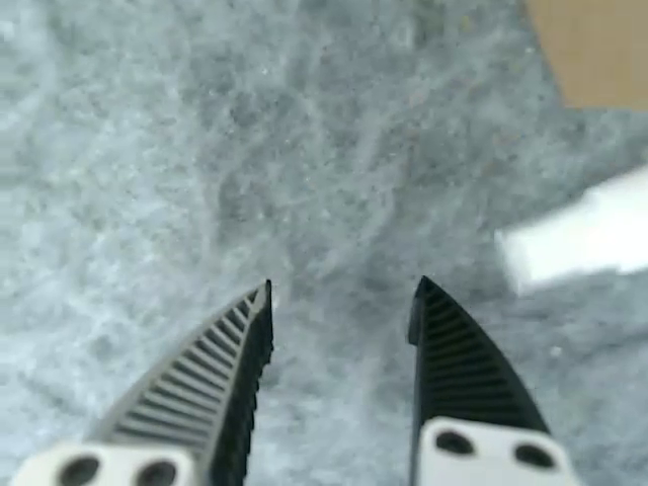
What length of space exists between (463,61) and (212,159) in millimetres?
72

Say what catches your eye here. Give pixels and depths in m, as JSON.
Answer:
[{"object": "box", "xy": [597, 52], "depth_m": 0.084}]

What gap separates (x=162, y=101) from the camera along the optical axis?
124 millimetres

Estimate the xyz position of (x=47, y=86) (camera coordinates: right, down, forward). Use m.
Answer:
(-0.074, -0.043, 0.124)

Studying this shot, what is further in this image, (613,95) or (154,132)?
(154,132)

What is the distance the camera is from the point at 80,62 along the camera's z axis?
0.122 meters

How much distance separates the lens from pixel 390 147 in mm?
125

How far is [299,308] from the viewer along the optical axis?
0.443 feet

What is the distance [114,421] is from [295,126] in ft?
0.269

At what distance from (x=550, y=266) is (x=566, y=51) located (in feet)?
0.185

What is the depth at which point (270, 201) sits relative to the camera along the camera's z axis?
0.421 feet

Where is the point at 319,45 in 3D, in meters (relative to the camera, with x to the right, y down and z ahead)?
(-0.001, -0.052, 0.120)

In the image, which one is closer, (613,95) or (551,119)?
(613,95)

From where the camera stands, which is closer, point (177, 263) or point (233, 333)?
point (233, 333)

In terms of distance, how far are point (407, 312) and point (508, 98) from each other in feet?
0.211

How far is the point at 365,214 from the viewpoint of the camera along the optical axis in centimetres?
12.8

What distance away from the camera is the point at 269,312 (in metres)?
0.121

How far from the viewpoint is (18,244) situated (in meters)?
0.134
